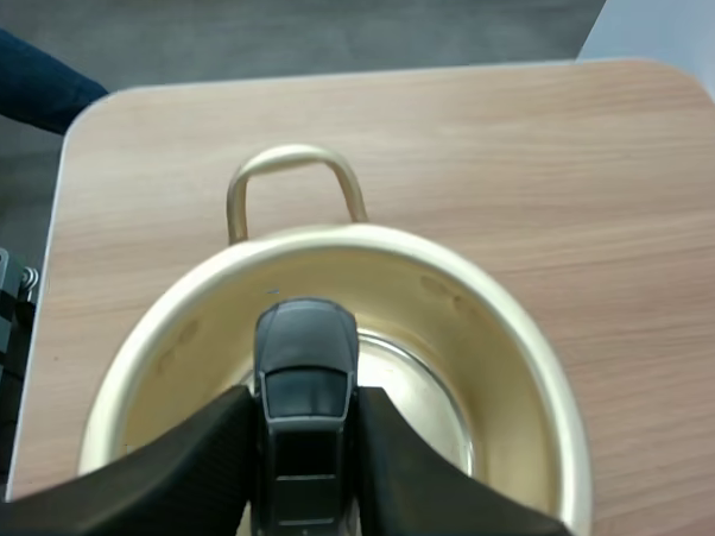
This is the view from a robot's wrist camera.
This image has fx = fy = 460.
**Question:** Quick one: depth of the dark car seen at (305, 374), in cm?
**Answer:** 10.5 cm

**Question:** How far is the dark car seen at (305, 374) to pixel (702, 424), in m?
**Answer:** 0.230 m

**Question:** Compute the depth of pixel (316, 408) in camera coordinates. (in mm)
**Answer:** 101 mm

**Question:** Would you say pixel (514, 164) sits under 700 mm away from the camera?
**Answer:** yes

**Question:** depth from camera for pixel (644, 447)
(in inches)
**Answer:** 8.7 in

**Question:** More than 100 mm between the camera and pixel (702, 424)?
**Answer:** yes

